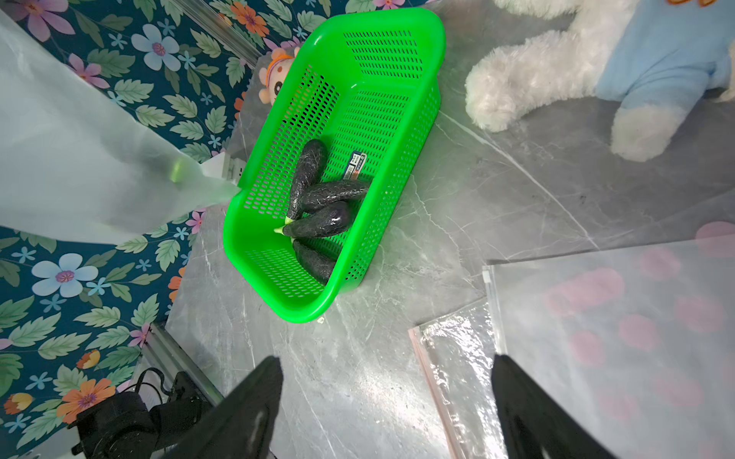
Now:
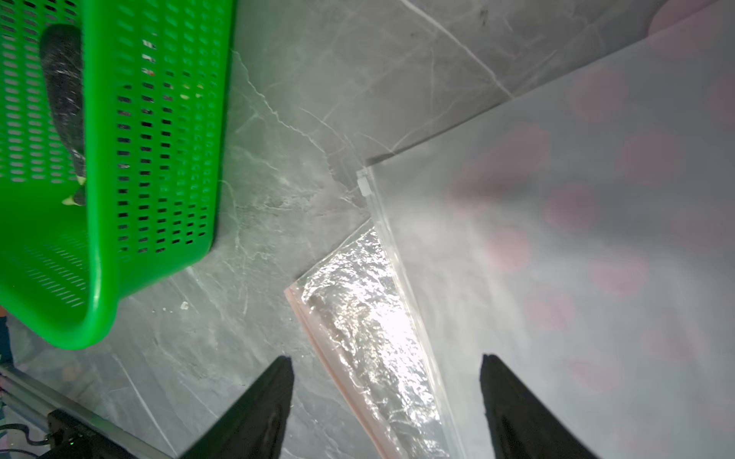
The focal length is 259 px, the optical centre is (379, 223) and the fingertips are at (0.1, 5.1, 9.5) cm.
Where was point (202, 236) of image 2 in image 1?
[360, 276]
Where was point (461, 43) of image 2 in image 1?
[566, 209]
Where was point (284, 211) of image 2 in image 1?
[418, 276]
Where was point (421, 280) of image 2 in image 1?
[516, 352]
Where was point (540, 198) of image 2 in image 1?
[614, 318]
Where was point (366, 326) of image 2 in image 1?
[465, 376]
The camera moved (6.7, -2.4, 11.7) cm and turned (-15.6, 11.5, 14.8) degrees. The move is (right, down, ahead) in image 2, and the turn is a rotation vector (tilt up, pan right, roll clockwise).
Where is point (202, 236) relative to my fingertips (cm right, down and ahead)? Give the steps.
Same point in image 1: (360, 276)
Lens distortion: small
With the camera's turn undone = (360, 276) rotated by (15.6, -11.5, -14.8) degrees = (313, 216)
Disparity in x = 313 - 202 = 111 px
Pixels from centre = 313 - 379 = -66 px
Depth = (focal length * move right - pixels from centre * move ahead) / disparity = (259 * 6.7 - (-66) * 11.7) / 111 = (1735.3 - (-772.2)) / 111 = 2507.5 / 111 = 22.6 cm
Right of the camera: about -15.6 cm
Down from the camera: about 1.0 cm
From the fingertips = (right, down, depth) - fingertips = (-15.6, 1.0, 22.6) - (0.1, 5.1, 9.5) = (-15.7, -4.1, 13.1) cm
Between the fingers? no
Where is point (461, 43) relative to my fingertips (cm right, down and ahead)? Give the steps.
Same point in image 1: (566, 209)
Lens distortion: small, but non-square pixels can throw off triangulation
Depth by eye: about 15.8 cm
Right of the camera: about 5.0 cm
Down from the camera: about -10.3 cm
From the fingertips = (right, down, depth) - fingertips = (5.0, -10.3, 15.8) - (0.1, 5.1, 9.5) = (4.9, -15.4, 6.3) cm
Between the fingers? no
